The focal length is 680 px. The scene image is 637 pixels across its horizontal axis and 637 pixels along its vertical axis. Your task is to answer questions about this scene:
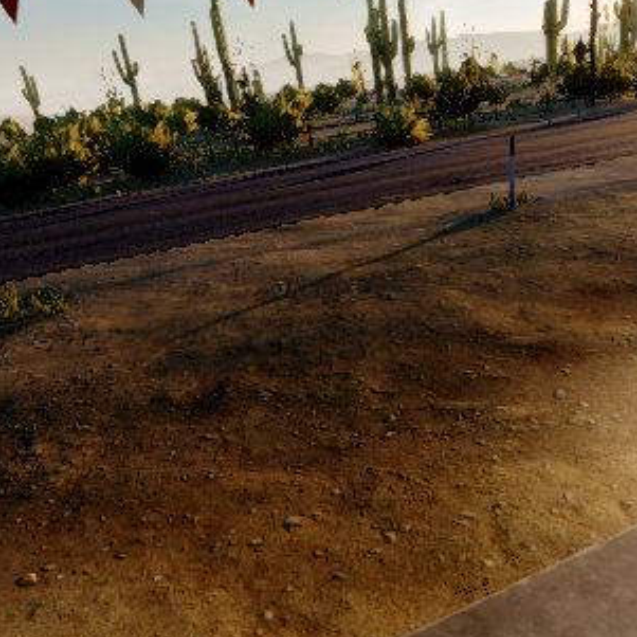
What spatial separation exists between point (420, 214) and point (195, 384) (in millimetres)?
6915

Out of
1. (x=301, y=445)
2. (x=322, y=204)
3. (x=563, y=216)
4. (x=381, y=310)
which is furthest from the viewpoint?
(x=322, y=204)

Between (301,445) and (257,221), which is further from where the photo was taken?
(257,221)

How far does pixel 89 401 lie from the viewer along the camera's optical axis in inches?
258

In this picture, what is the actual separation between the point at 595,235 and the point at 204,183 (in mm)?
13261

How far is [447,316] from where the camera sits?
7.36 meters

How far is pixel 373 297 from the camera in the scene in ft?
27.2

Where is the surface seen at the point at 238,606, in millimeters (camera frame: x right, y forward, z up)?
(-448, 3628, -1592)

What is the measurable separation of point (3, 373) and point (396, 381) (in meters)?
4.21

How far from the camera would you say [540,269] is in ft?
27.9

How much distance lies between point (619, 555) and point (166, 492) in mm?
3147

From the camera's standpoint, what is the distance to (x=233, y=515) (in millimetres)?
4508

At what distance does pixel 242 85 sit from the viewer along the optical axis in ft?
194

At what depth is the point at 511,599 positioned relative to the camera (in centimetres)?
307

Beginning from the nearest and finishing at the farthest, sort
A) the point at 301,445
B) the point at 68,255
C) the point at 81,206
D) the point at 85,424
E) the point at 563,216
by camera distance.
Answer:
the point at 301,445
the point at 85,424
the point at 563,216
the point at 68,255
the point at 81,206

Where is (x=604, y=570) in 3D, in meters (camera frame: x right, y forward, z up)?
(1.46, 3.15, -1.28)

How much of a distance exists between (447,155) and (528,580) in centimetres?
1738

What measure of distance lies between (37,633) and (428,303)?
529 centimetres

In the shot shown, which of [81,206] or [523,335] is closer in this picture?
[523,335]

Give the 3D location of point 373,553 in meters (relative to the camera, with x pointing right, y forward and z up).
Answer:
(0.33, 3.88, -1.40)

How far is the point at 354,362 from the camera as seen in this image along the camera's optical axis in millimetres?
6589

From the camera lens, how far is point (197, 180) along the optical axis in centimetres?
2178

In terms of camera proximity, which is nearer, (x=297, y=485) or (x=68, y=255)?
(x=297, y=485)
